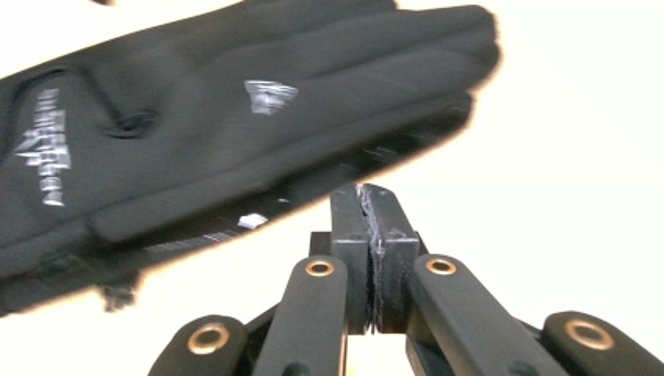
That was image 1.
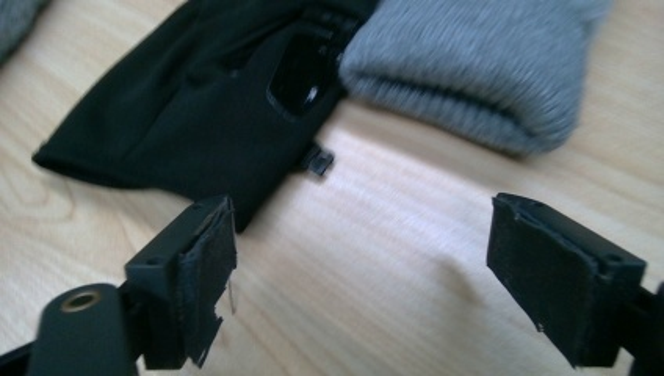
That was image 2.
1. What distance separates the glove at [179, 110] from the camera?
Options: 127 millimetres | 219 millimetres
127 millimetres
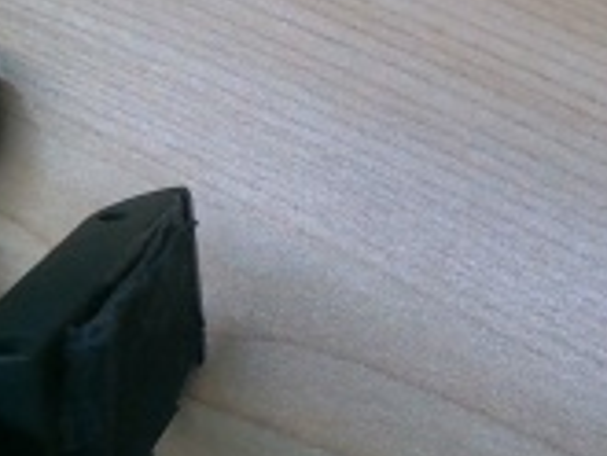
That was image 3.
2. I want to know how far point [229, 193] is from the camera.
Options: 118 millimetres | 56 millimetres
118 millimetres
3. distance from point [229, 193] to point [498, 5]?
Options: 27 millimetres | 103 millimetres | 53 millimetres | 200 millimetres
53 millimetres
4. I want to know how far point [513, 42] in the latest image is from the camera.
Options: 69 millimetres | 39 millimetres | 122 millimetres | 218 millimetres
122 millimetres
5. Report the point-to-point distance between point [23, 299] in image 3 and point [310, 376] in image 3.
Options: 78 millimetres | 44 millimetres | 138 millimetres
44 millimetres
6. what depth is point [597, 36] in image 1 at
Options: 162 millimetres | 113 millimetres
162 millimetres
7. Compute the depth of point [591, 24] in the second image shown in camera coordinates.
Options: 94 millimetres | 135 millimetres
135 millimetres
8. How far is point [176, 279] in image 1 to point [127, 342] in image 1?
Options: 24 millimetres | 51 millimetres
24 millimetres
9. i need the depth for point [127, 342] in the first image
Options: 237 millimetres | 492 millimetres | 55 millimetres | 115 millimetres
115 millimetres
